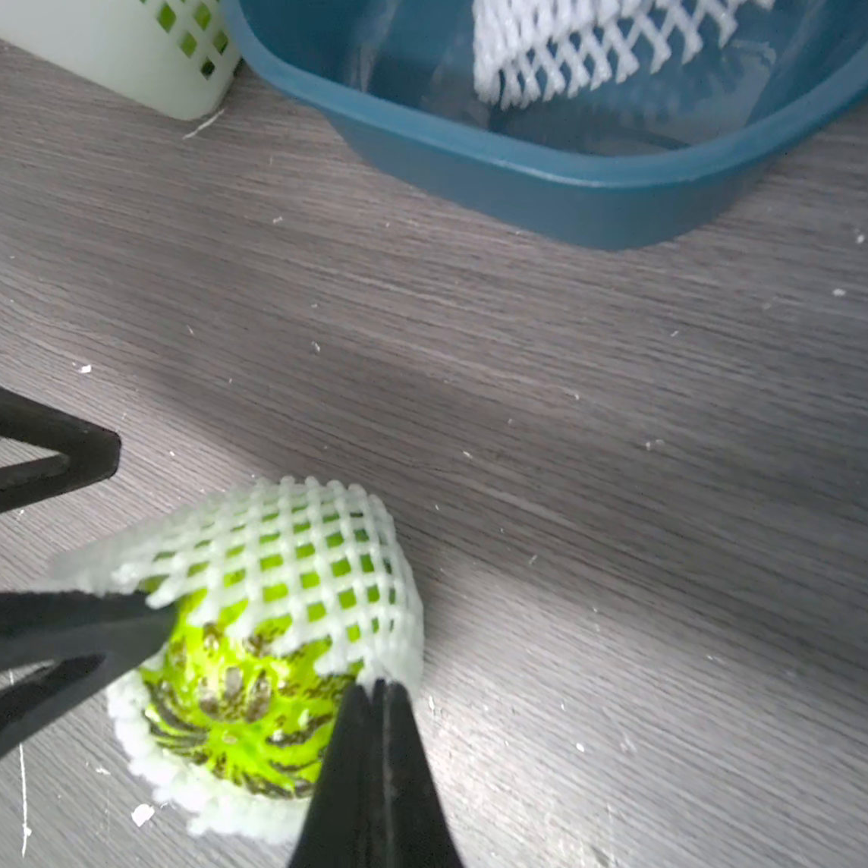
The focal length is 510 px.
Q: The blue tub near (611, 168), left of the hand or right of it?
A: right
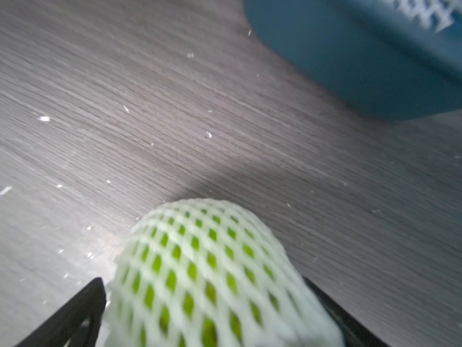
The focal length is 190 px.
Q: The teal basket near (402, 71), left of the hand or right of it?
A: right
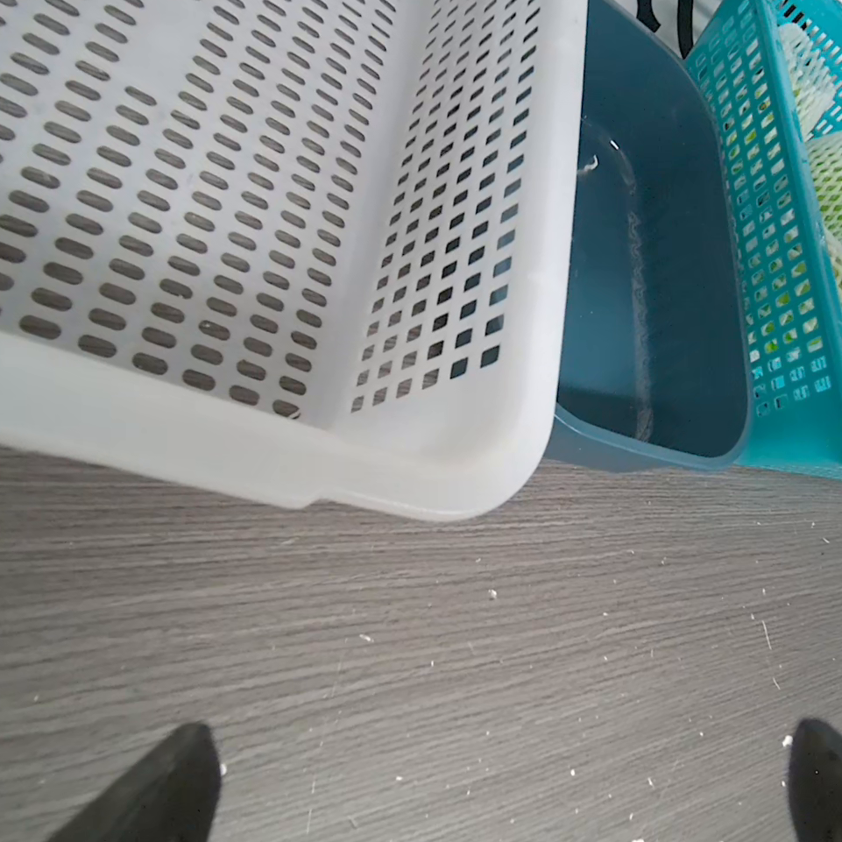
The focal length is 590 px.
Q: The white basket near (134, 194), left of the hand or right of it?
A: left
